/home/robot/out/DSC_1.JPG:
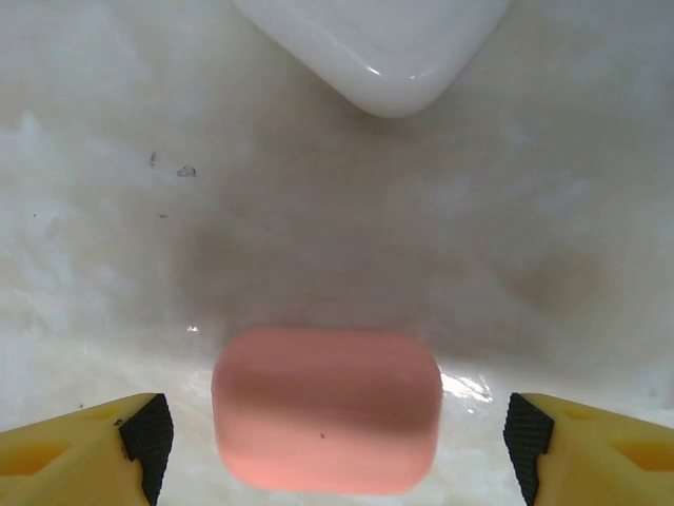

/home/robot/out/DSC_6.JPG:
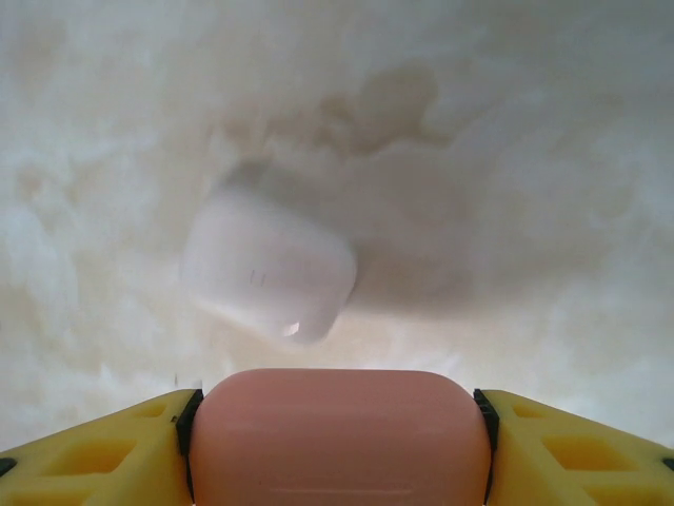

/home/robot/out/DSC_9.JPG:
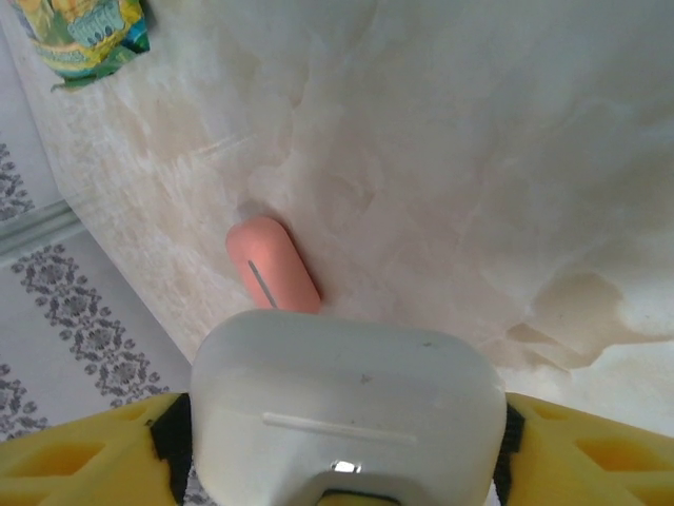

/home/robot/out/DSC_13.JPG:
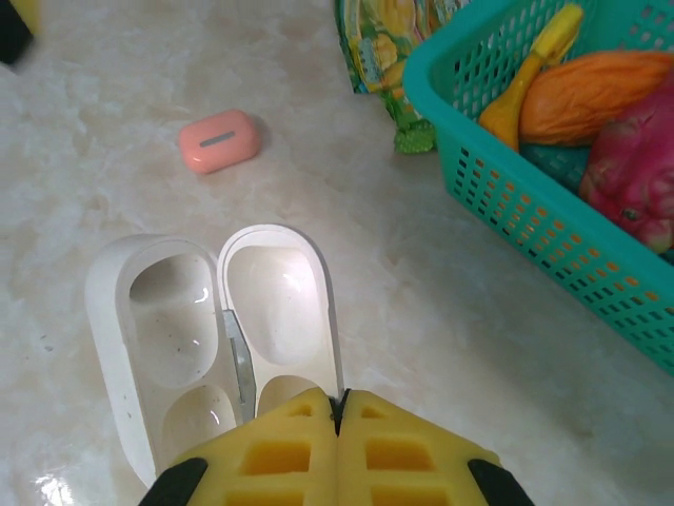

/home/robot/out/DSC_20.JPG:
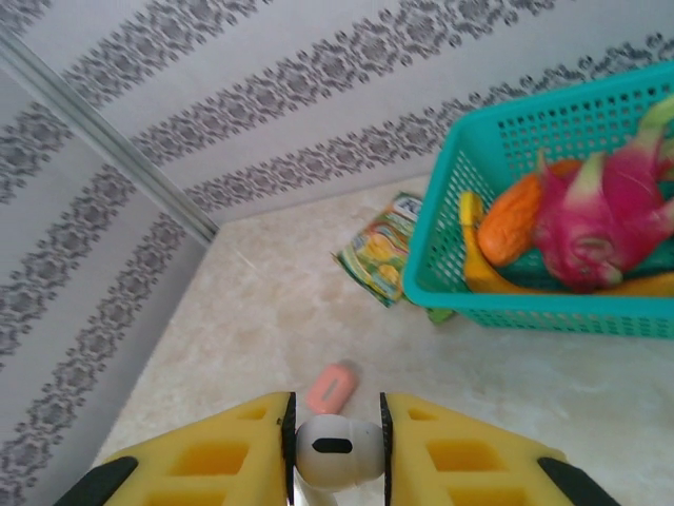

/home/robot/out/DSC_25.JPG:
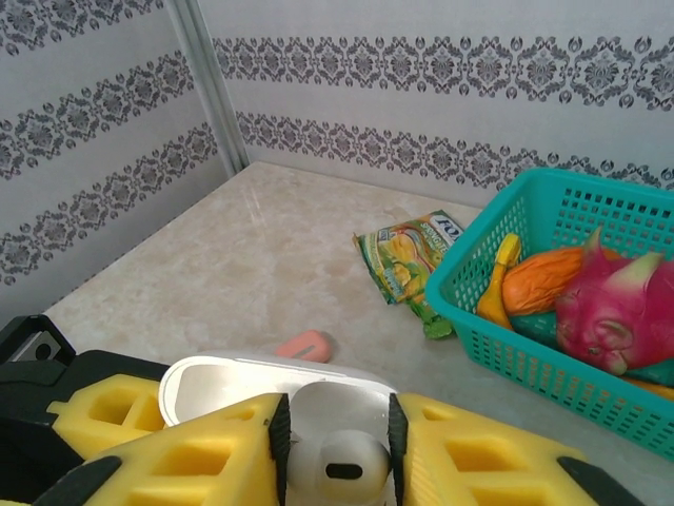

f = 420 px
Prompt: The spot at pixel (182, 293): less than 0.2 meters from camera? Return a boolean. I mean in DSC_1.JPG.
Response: True

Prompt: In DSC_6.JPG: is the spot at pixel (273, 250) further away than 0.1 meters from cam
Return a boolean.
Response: True

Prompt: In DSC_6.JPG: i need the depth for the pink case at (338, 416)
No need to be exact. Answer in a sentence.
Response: I'd say 0.07 meters.

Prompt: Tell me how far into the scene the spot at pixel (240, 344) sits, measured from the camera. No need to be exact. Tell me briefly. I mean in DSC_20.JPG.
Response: Looks like 0.61 meters.

